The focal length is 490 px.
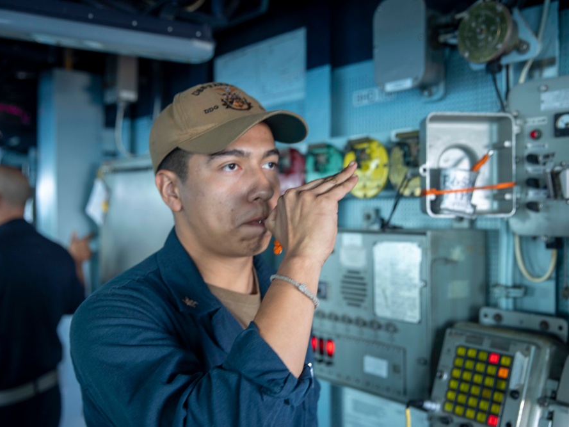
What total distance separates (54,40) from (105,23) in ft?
0.79

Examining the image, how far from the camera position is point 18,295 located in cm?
240

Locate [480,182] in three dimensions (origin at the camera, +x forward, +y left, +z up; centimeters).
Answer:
(167, -67, 10)

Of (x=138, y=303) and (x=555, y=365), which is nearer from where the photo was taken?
(x=138, y=303)

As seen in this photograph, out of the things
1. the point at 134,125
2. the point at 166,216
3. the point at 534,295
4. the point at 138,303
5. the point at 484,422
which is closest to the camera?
the point at 138,303

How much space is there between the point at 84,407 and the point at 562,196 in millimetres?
1440

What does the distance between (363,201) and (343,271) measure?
489mm

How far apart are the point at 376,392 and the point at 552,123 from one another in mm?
1112

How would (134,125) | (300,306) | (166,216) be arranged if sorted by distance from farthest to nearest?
1. (134,125)
2. (166,216)
3. (300,306)

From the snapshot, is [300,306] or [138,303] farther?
[138,303]

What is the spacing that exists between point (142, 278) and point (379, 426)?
5.22ft

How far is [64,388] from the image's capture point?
386 centimetres

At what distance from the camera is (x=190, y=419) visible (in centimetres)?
82

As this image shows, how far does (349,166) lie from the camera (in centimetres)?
96

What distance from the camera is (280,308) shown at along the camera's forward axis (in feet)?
2.78

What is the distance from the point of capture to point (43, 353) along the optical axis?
8.13 ft

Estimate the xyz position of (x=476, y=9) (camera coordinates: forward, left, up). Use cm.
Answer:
(167, -66, 70)

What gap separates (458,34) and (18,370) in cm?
246

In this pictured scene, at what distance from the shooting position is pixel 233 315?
1.21 meters

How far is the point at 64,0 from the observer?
2337mm

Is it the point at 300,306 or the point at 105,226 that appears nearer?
the point at 300,306

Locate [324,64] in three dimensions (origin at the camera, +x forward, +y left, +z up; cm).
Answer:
(245, -20, 74)

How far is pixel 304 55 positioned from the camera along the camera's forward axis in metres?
2.59
